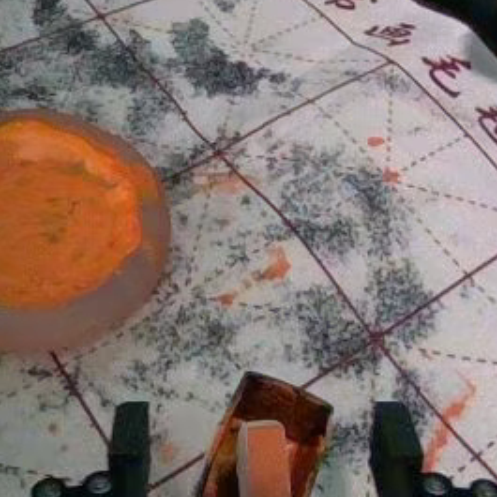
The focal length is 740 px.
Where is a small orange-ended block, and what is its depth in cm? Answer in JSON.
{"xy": [263, 467], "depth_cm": 16.7}
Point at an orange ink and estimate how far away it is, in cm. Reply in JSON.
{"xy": [38, 205], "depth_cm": 26.6}
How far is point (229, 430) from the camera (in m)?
0.197
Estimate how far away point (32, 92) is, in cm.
31.7
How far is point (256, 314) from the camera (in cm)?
26.0
